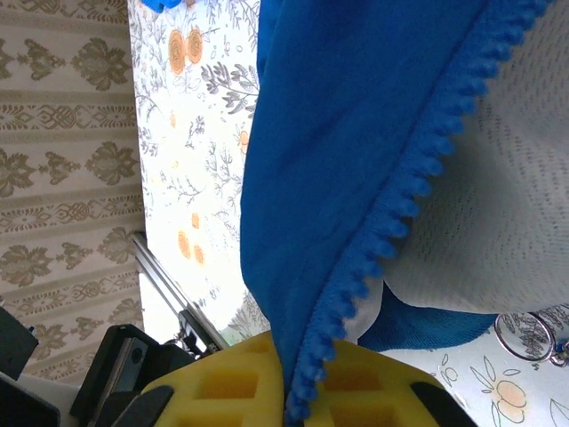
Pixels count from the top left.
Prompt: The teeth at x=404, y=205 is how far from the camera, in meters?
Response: 0.055 m

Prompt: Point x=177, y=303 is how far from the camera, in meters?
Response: 0.457 m

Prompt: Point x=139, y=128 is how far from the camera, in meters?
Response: 0.454 m

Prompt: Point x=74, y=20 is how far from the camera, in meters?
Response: 0.445 m

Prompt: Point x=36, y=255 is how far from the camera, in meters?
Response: 0.508 m

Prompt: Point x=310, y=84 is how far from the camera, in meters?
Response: 0.072 m

